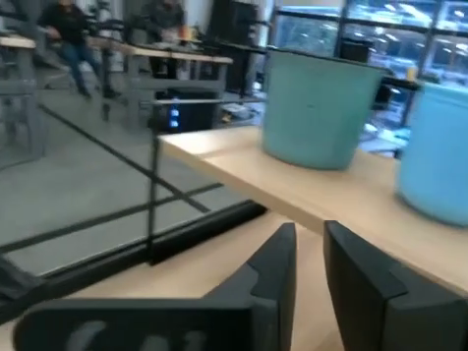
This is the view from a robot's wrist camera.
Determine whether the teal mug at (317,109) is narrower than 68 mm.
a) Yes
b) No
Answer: b) No
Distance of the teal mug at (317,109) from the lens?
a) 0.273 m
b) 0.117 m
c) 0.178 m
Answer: a) 0.273 m
